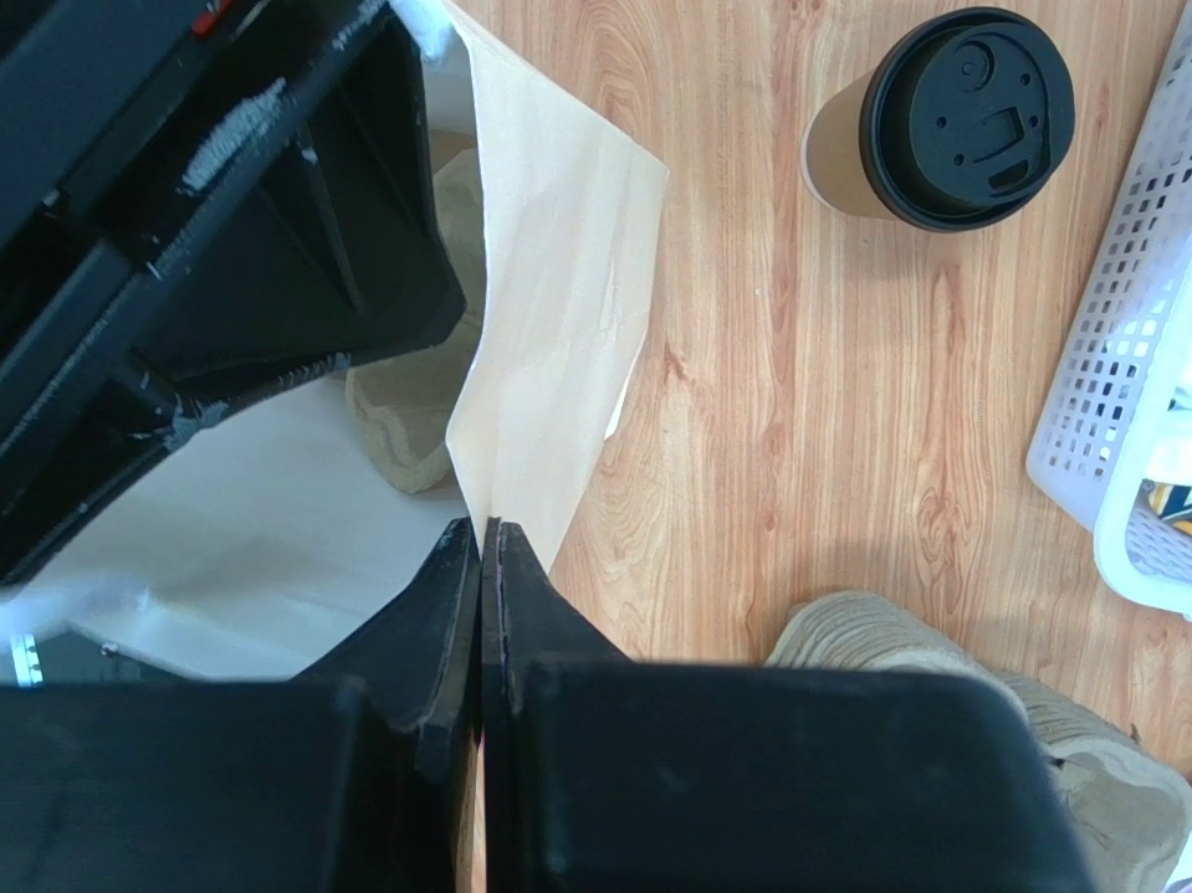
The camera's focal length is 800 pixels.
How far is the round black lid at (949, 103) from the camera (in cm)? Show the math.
Actual span ≈ 8.3 cm
Opposite edges: (894, 48), (1036, 190)
Span in pixels = √((1036 − 894)² + (190 − 48)²) = 201 px
Depth = focal length × actual span / span in pixels = 800 × 8.3 / 201 = 33.0 cm
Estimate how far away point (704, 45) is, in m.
0.406
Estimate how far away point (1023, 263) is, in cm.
44.5
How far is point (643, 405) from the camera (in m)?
0.443
